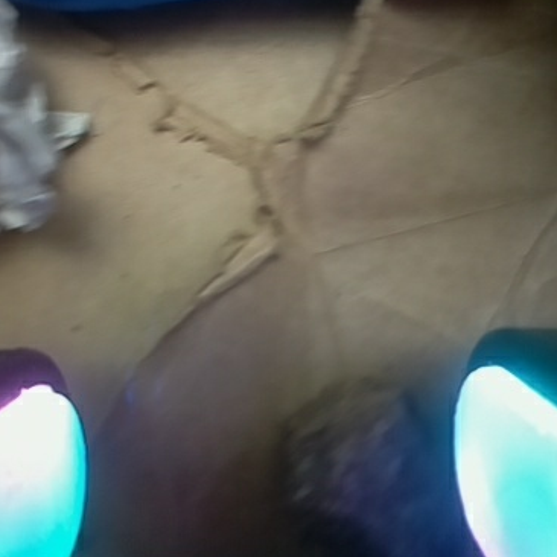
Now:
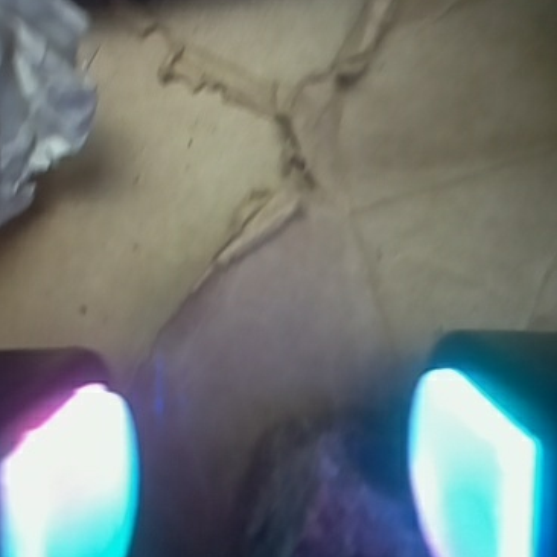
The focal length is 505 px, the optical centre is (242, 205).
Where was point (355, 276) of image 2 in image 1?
[316, 311]
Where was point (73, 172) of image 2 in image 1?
[67, 212]
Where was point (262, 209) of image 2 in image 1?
[242, 249]
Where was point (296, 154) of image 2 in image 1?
[264, 203]
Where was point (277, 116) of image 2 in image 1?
[253, 167]
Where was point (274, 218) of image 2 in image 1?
[246, 257]
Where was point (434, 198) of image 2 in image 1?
[390, 246]
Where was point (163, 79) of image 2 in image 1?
[157, 130]
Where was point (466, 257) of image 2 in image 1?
[417, 300]
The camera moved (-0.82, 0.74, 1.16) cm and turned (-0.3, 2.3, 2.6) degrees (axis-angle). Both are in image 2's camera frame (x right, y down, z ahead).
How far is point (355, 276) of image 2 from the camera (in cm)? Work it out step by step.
Match in image 1: (316, 311)
Lens distortion: small
Without the rotation = (316, 311) rotated by (0.3, -2.3, -2.6) degrees = (300, 305)
Disparity in x = 300 − 355 = -55 px
Pixels from centre = 300 − 242 = 58 px
Depth = (focal length × move right − pixels from centre × move ahead) ÷ disparity = (505 × (-0.82) − 58 × 1.16) ÷ (-55) = (-414.1 − 67.28) ÷ (-55) = -481.38 ÷ (-55) = 8.8 cm
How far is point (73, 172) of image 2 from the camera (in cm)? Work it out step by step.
Match in image 1: (67, 212)
Lens distortion: small
Without the rotation = (67, 212) rotated by (0.3, -2.3, -2.6) degrees = (44, 218)
Disparity in y = 218 − 172 = 46 px
Pixels from centre = 218 − 205 = 13 px
Depth = (focal length × move down − pixels from centre × move ahead) ÷ disparity = (505 × 0.74 − 13 × 1.16) ÷ 46 = (373.7 − 15.08) ÷ 46 = 358.62 ÷ 46 = 7.8 cm
